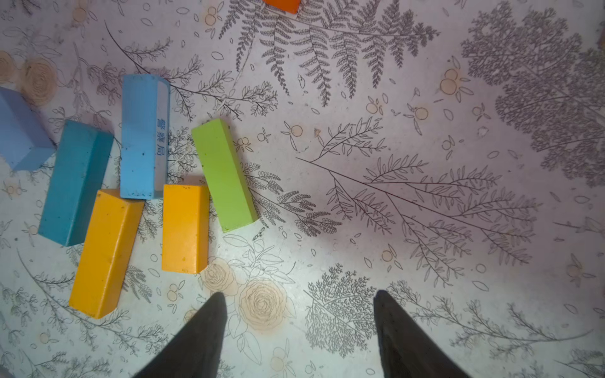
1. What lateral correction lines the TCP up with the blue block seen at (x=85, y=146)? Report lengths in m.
0.166m left
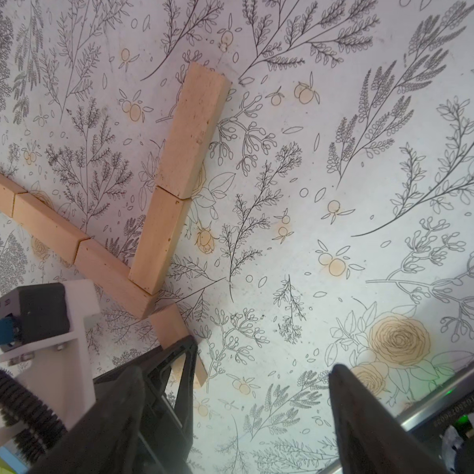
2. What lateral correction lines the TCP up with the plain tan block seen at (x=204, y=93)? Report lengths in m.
0.024m left
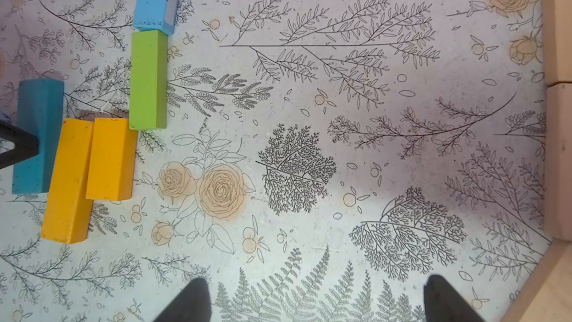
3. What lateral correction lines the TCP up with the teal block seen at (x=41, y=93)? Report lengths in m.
0.233m left
